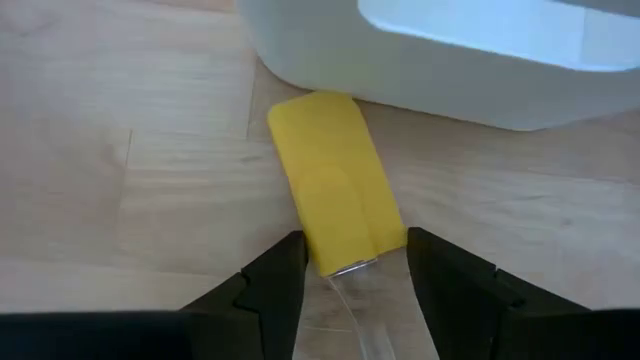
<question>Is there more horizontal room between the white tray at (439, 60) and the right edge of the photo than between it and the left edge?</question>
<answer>no</answer>
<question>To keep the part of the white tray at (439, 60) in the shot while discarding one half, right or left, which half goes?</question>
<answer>left</answer>
